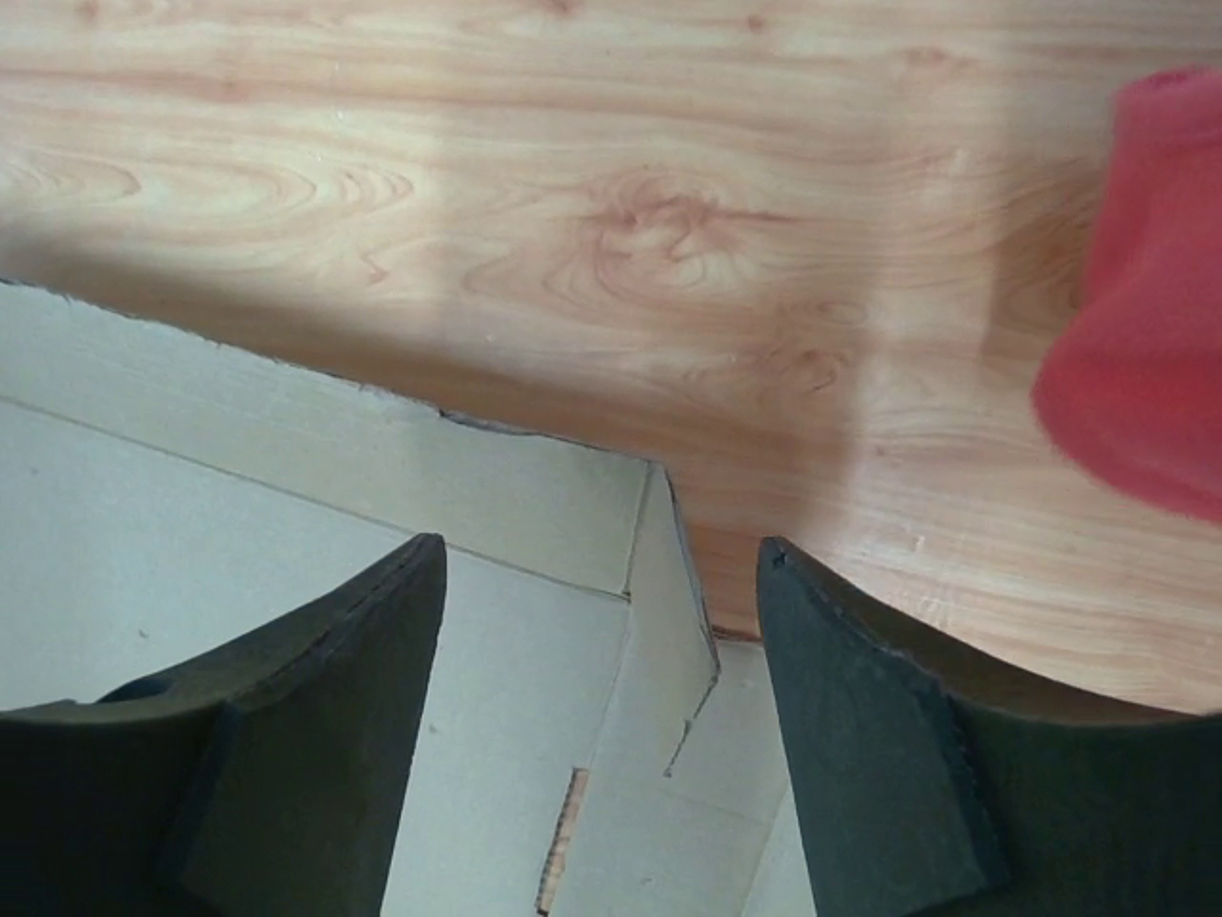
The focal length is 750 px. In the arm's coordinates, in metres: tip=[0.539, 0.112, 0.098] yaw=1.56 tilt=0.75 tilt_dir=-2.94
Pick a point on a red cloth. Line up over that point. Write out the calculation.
Red cloth: pixel (1127, 396)
Going straight down, the gripper lands at: (621, 497)
Gap right in the picture ≈ 0.128 m
Gap up in the picture ≈ 0.029 m
Picture right, in the arm's axes = (cos(yaw), sin(yaw)) = (cos(1.56), sin(1.56)) = (0.011, 1.000)
Picture up, in the arm's axes = (-sin(yaw), cos(yaw)) = (-1.000, 0.011)
Move = gap right × picture right + gap up × picture up = 0.128 × (0.011, 1.000) + 0.029 × (-1.000, 0.011) = (-0.028, 0.128) m
Target = tip + move = (0.539, 0.112) + (-0.028, 0.128) = (0.511, 0.240) m
Distance to move = √((-0.028)² + 0.128²) = 0.131 m
Lined up before the move (within 0.02 m)? 0.131 ≥ 0.02, so no
